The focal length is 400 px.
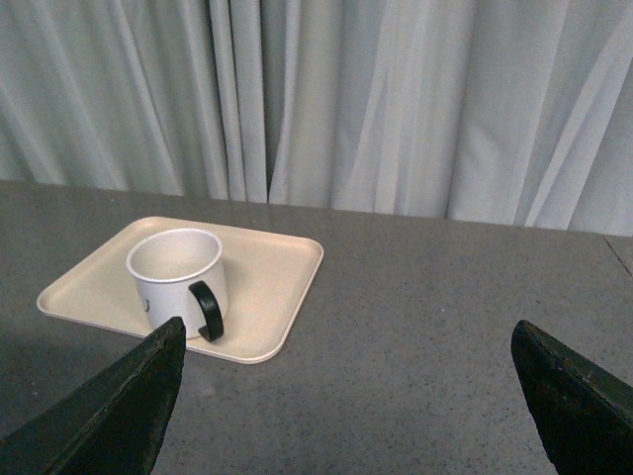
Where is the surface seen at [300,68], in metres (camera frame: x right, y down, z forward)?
(-0.023, -0.243, 0.550)

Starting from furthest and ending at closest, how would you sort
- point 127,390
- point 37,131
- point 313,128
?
1. point 37,131
2. point 313,128
3. point 127,390

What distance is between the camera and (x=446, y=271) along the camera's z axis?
0.517 metres

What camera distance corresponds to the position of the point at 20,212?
668 mm

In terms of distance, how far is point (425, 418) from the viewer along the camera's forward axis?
1.108 feet

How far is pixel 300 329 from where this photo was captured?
1.407 feet

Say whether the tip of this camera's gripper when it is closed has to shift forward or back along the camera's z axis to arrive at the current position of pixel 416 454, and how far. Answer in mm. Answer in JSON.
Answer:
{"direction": "forward", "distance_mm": 210}

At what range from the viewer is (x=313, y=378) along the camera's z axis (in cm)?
37.3

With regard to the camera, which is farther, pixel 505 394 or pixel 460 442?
pixel 505 394

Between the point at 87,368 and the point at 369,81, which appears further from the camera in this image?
the point at 369,81

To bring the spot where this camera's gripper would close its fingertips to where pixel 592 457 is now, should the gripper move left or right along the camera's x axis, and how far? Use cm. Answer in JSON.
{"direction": "right", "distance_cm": 4.4}

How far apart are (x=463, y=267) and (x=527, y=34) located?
0.287 meters

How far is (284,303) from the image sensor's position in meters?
0.464

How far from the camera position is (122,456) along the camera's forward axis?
0.073 meters

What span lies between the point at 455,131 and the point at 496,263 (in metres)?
0.198

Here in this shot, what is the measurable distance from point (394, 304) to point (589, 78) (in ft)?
1.148

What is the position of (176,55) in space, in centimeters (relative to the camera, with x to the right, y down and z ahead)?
(-21.1, -28.0, 58.7)

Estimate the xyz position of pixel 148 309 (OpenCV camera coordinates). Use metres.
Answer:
(-0.170, 0.068, 0.396)

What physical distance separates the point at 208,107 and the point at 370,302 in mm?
385

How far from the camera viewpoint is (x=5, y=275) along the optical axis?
51.2 cm

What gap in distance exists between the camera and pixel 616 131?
49.9 centimetres

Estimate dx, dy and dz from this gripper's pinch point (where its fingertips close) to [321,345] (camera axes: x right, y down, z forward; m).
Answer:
(-0.003, 0.085, 0.308)

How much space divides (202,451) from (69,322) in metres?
0.238

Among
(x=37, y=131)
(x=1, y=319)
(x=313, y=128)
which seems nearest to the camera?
(x=1, y=319)

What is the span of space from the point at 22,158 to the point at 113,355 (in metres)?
0.606

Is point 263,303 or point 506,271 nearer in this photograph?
point 263,303

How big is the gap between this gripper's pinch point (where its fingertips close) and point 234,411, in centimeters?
28.5
